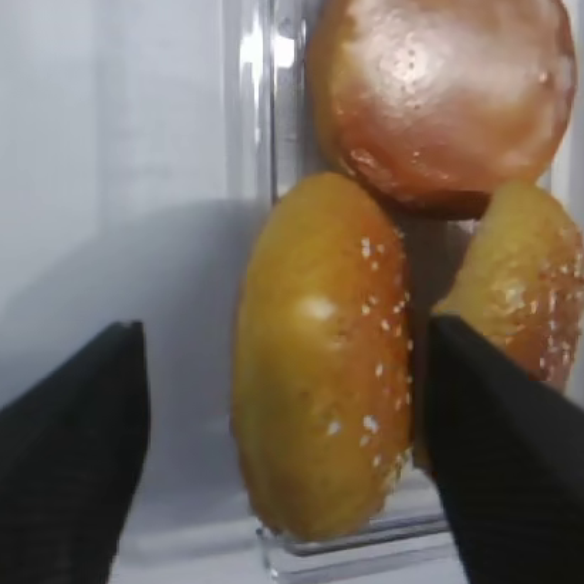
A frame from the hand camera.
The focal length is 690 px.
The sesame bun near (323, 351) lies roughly 23 millimeters from the fingertips.
